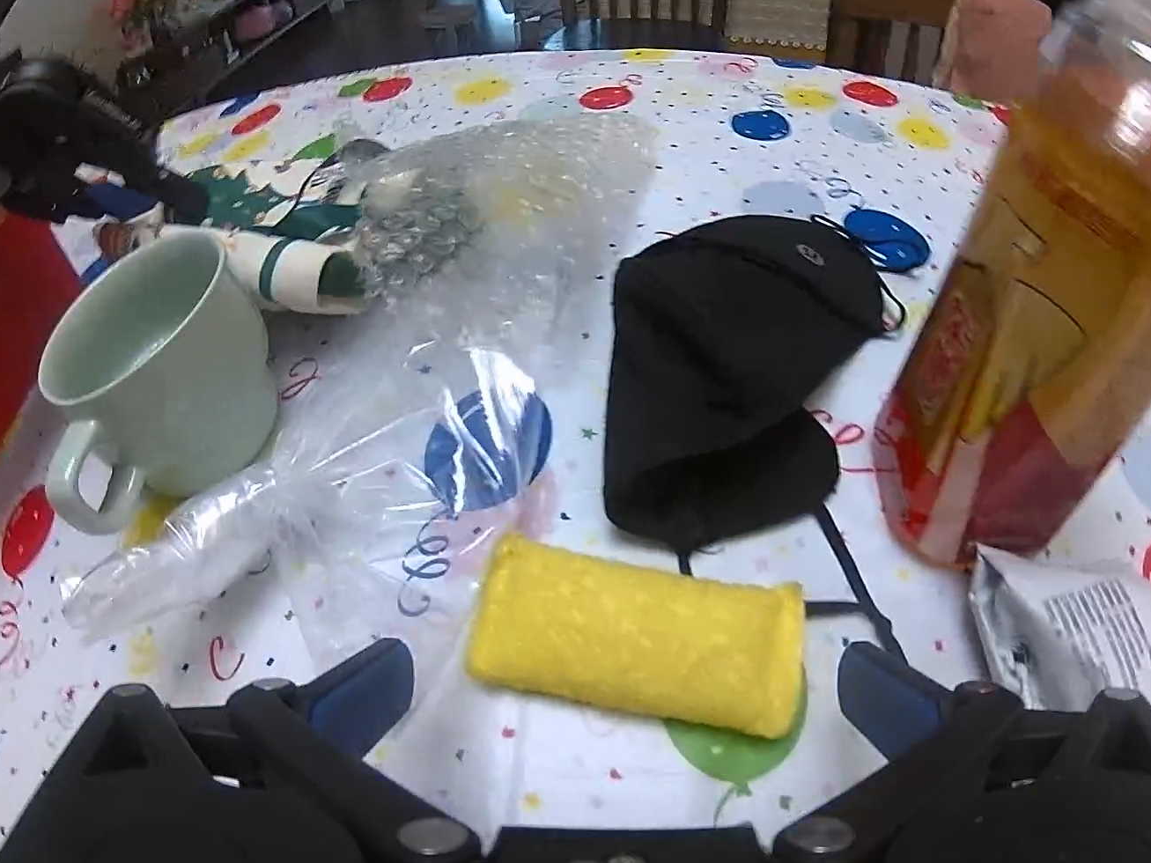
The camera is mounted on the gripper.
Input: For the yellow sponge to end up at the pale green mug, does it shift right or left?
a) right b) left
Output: b) left
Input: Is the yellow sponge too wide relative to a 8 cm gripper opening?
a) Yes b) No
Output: b) No
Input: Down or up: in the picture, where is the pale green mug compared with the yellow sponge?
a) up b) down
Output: a) up
